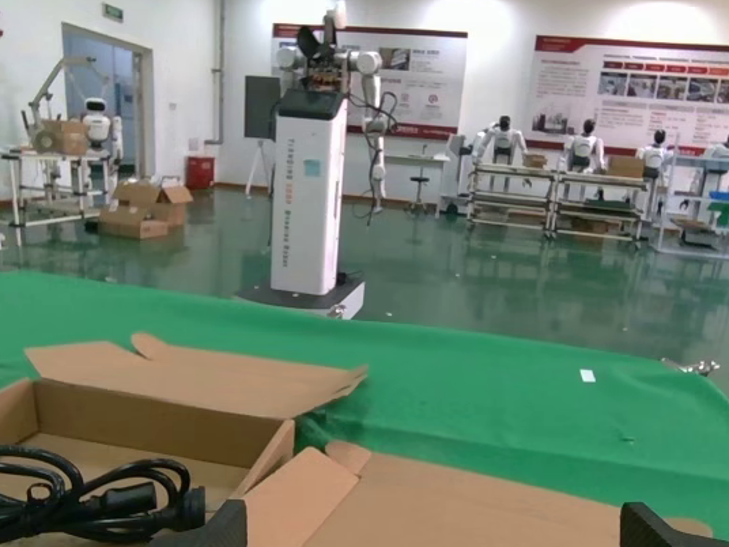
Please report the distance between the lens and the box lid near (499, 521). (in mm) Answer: 392 mm
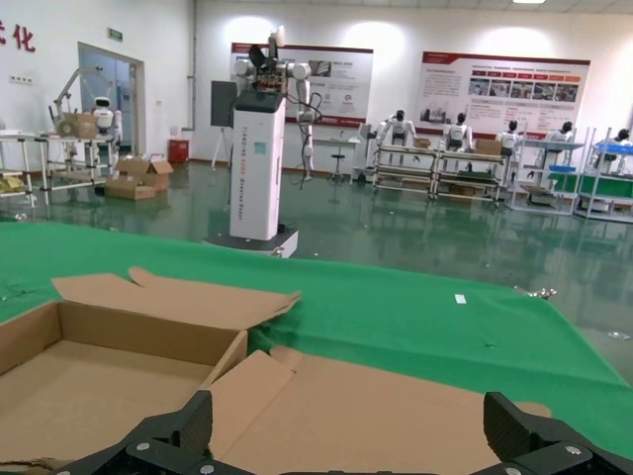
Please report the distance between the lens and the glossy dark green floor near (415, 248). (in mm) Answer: 3715 mm
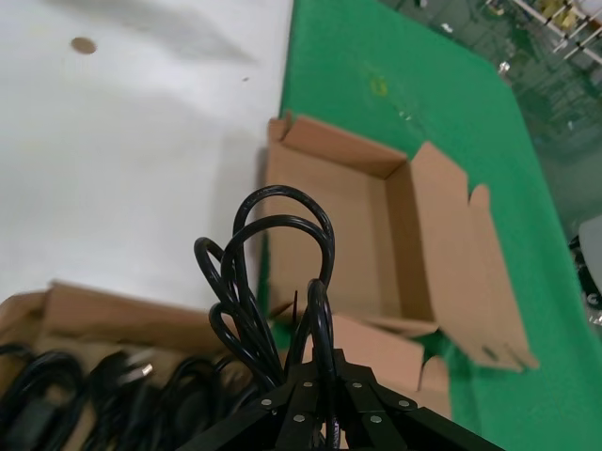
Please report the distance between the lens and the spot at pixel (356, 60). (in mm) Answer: 667 mm
